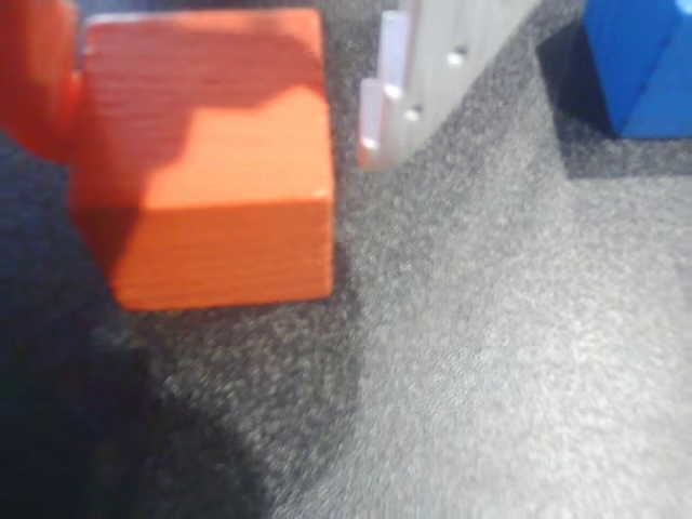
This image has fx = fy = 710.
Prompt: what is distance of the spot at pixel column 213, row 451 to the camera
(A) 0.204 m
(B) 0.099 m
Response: B

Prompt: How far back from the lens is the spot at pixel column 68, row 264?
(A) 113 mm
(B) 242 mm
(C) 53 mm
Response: A

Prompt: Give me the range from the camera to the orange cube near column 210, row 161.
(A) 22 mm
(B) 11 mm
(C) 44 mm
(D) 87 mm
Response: D

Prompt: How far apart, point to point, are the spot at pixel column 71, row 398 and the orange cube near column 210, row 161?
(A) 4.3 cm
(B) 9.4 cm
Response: A

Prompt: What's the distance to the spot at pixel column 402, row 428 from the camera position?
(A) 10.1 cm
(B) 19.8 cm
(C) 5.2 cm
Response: A

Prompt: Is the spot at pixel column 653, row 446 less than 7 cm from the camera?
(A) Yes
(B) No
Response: B

